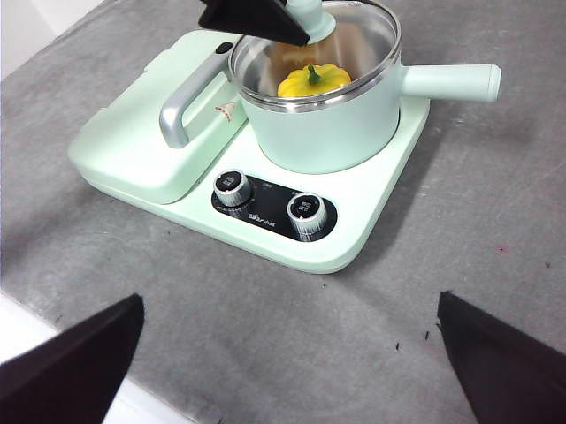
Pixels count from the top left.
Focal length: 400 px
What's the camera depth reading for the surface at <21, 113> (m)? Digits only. 0.697
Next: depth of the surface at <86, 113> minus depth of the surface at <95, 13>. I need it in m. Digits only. -0.232
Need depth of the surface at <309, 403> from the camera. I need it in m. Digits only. 0.321
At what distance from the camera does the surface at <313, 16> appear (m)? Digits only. 0.334
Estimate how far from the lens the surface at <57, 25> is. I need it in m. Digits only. 0.953
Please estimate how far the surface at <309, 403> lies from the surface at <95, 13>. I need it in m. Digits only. 0.929
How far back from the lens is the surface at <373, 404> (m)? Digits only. 0.312
